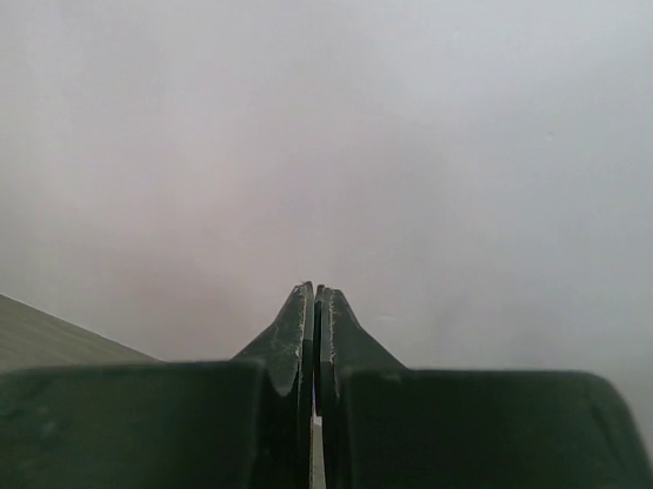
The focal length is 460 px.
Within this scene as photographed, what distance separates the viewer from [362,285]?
381 millimetres

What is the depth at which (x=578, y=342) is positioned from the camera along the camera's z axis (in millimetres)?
351

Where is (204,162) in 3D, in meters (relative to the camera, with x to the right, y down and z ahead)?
(-0.093, -0.062, 0.352)

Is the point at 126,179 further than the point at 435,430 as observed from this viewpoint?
Yes

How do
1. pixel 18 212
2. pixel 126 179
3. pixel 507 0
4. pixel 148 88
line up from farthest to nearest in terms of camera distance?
pixel 18 212, pixel 126 179, pixel 148 88, pixel 507 0

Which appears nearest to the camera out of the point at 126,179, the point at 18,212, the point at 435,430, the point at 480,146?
the point at 435,430

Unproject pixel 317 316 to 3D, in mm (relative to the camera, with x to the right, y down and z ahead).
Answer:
(-2, 18, 117)

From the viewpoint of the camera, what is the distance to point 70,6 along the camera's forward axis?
1.006 feet

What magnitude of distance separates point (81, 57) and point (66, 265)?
0.805 feet

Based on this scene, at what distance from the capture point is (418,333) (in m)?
0.395

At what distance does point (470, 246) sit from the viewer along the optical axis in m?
0.327

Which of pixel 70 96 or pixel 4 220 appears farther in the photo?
pixel 4 220

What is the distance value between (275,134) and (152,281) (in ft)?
0.748

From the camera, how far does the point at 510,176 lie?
0.944 ft

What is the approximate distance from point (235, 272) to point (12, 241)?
269 mm

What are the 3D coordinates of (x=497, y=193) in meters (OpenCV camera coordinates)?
(0.111, -0.033, 0.297)

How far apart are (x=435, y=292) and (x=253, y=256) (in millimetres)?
155

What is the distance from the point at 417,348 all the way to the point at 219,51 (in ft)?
0.940

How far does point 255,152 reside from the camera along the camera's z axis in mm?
332

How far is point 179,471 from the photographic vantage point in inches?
1.18

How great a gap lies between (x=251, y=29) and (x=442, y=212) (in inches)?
6.72

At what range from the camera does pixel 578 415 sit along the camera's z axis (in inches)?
1.26

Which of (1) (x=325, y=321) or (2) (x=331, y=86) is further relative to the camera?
(2) (x=331, y=86)
